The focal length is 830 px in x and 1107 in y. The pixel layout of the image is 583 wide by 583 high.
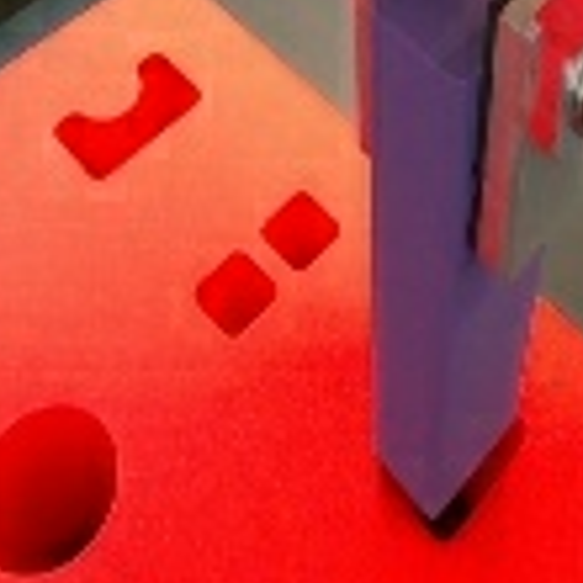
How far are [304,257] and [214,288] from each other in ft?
0.107

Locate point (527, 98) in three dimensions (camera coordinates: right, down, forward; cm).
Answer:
(3.4, -2.1, 11.7)

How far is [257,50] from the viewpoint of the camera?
11.26 inches

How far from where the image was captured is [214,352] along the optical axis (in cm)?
22.7

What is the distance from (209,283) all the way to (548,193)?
0.414 ft

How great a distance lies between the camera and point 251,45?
0.288 meters

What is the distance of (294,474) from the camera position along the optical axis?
0.207 m

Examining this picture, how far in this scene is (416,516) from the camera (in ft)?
0.651

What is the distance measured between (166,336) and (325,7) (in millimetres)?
186

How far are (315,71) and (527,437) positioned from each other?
186 mm

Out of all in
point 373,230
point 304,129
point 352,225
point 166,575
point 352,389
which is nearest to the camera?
point 373,230

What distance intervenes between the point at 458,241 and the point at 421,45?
1.10 inches

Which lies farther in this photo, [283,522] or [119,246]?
[119,246]

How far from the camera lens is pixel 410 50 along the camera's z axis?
0.417 feet

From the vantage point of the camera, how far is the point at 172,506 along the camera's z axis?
206mm

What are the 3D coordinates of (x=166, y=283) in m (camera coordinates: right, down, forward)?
(-0.034, -0.002, 0.240)

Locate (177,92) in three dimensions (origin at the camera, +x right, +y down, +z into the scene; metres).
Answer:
(-0.037, -0.050, 0.287)

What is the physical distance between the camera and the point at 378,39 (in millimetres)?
133

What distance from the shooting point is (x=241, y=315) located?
25.3 centimetres

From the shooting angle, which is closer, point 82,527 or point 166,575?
point 166,575

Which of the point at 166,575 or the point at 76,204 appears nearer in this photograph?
the point at 166,575

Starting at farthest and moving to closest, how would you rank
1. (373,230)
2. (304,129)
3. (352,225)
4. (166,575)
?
(304,129) → (352,225) → (166,575) → (373,230)
